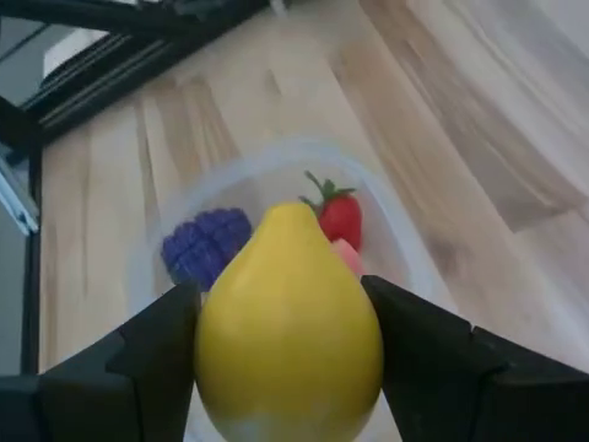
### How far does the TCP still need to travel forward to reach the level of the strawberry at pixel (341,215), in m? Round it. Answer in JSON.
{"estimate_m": 0.12}

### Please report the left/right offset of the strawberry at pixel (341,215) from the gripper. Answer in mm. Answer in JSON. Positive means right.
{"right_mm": 46}

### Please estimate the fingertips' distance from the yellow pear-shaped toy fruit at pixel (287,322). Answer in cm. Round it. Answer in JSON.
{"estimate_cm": 3}

